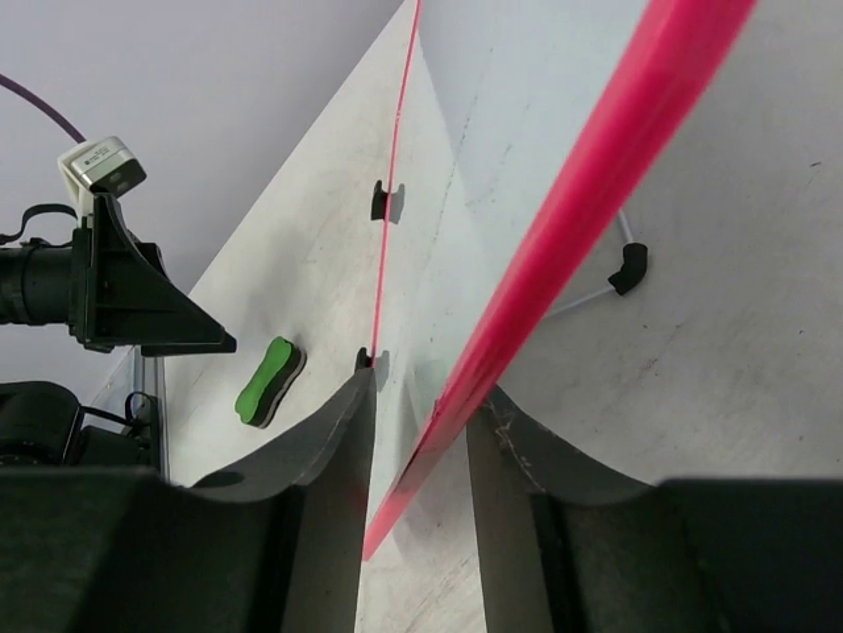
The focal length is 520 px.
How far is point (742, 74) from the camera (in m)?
0.25
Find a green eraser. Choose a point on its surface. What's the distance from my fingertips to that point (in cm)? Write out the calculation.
Where the fingertips would meet: pixel (418, 384), depth ≈ 14.9 cm
Green eraser: pixel (256, 405), depth ≈ 40.4 cm
Forward = object depth - fingertip depth = 40.4 - 14.9 = 25.5 cm
Right of the fingertips ≈ -13.0 cm
Down from the fingertips ≈ 4.7 cm
Distance = √(forward² + right² + down²) = √(25.5² + (-13.0)² + 4.7²) = 29.0 cm
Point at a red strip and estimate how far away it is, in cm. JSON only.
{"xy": [680, 42], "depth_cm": 4.5}
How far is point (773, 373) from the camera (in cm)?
18.5
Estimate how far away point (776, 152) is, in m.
0.22
